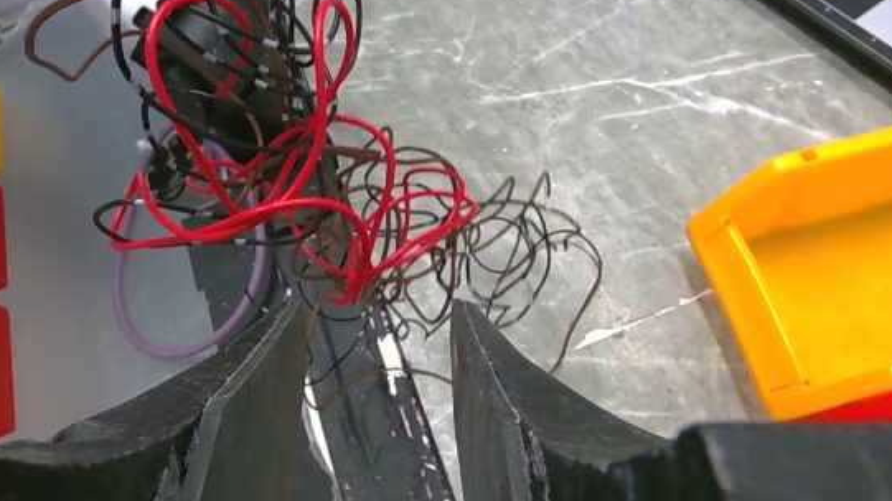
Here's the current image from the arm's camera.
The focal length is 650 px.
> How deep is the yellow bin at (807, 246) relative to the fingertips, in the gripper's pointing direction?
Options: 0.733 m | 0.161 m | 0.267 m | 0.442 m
0.161 m
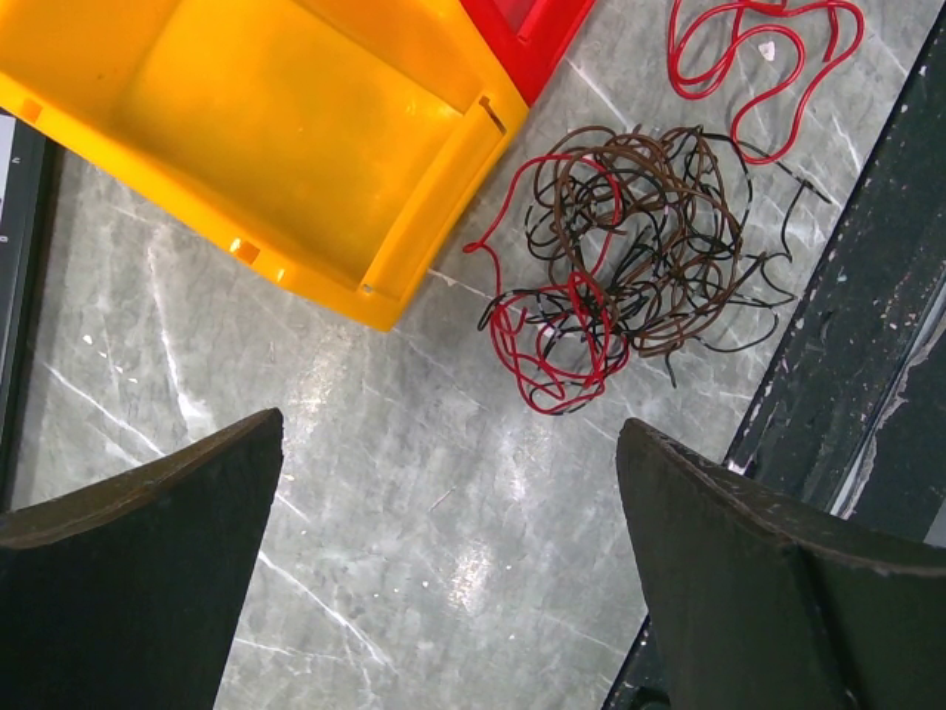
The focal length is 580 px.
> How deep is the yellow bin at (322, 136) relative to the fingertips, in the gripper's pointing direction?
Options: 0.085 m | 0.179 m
0.179 m
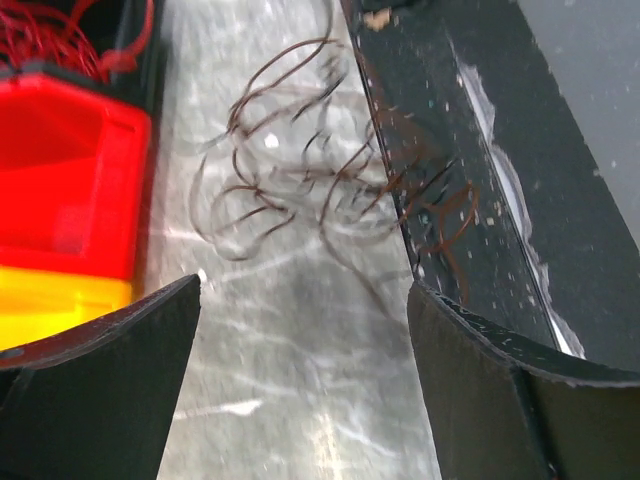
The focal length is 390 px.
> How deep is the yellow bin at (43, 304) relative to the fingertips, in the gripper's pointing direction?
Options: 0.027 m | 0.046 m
0.046 m
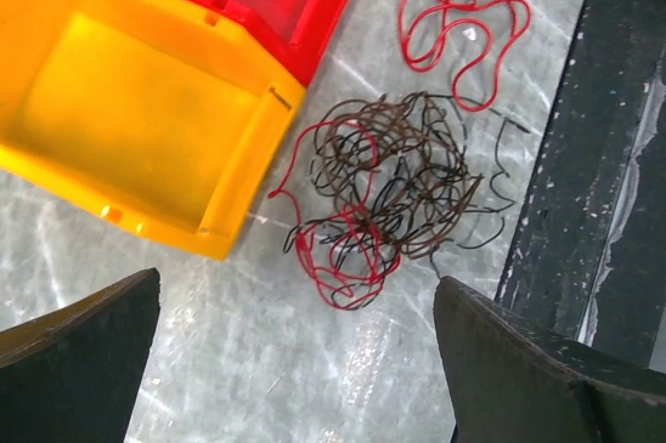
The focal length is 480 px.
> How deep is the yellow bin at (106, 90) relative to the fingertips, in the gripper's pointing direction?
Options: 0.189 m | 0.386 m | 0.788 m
0.189 m
